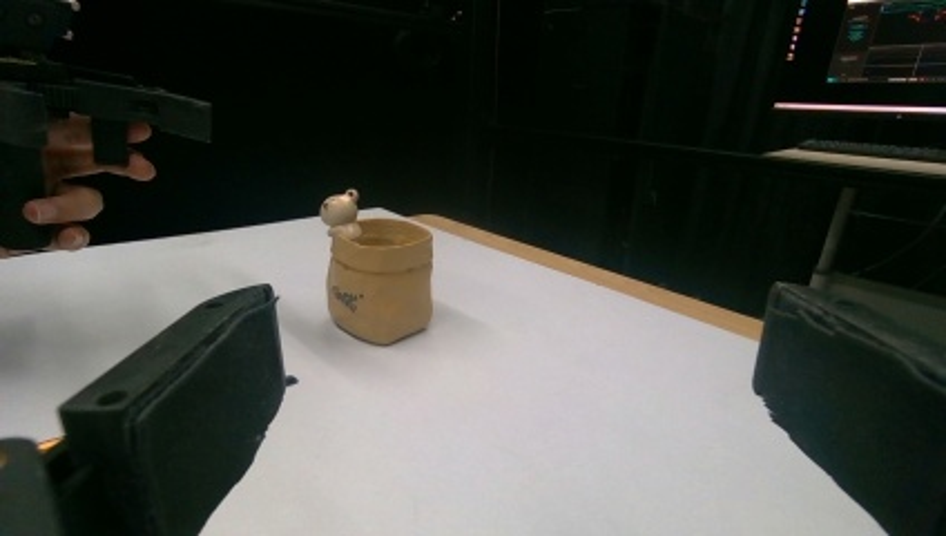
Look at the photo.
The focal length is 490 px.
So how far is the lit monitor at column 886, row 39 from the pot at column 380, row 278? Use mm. Around 1561 mm
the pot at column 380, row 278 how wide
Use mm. Around 79 mm
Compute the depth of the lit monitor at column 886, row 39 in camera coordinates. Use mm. Around 1239 mm
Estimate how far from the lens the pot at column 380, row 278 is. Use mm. Around 340 mm
